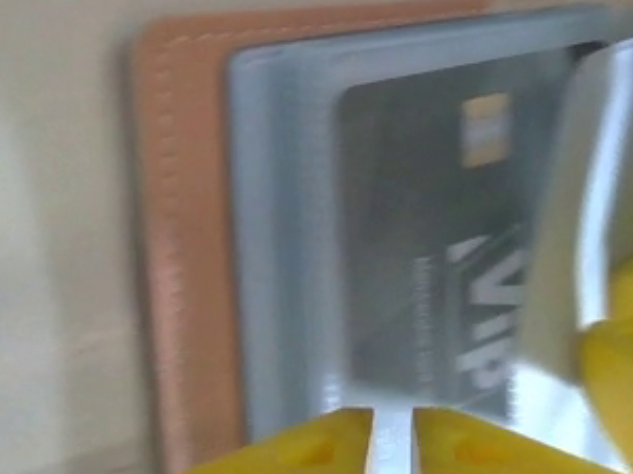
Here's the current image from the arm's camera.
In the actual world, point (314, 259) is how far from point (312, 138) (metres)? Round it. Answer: 0.02 metres
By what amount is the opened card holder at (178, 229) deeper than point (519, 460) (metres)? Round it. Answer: 0.04 metres
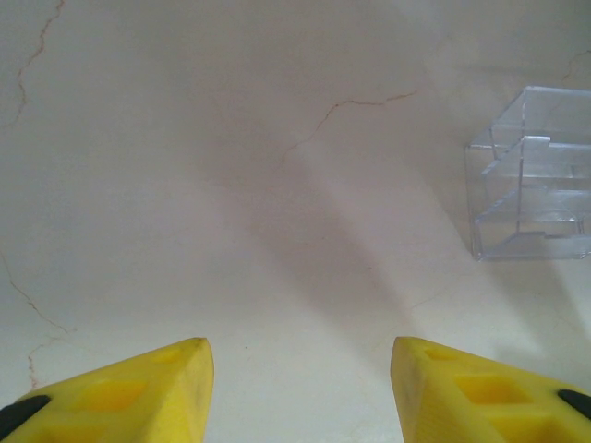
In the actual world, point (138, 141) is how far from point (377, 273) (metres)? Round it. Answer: 0.20 metres
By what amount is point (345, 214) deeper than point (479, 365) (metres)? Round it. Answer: 0.20 metres
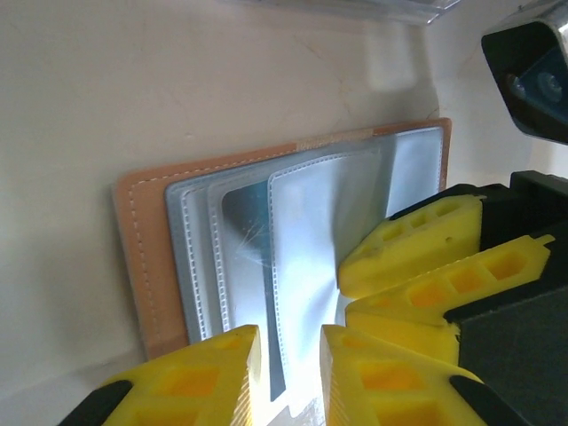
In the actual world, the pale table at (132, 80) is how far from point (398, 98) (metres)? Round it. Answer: 0.11 metres
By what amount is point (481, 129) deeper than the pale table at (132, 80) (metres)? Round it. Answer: 0.12 metres
